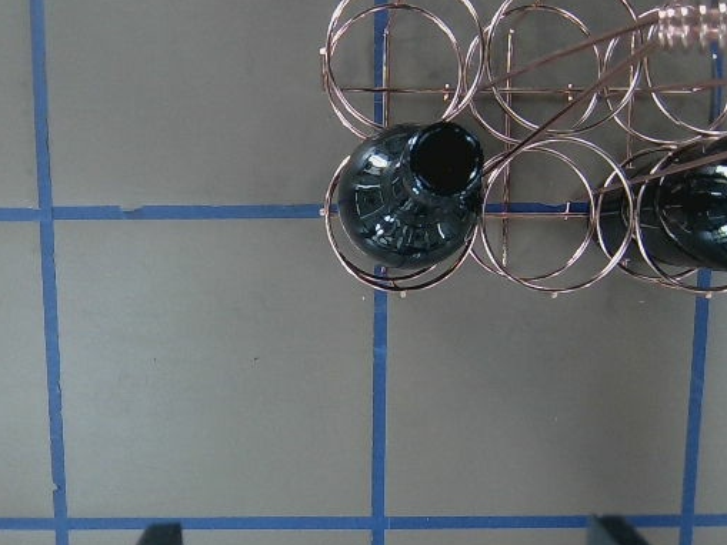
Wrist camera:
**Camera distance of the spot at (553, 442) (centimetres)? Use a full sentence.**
The spot at (553, 442) sits 50.5 centimetres from the camera.

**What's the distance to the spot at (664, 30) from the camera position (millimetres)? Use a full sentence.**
The spot at (664, 30) has a depth from the camera of 172 millimetres.

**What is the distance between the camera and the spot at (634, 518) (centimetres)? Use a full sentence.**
The spot at (634, 518) has a depth from the camera of 51.3 centimetres.

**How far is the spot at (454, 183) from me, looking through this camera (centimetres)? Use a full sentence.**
The depth of the spot at (454, 183) is 22.9 centimetres.

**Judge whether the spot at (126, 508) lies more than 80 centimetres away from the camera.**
No

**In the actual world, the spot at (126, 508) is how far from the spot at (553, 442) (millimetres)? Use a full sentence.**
The segment joining the spot at (126, 508) and the spot at (553, 442) has a length of 330 millimetres.

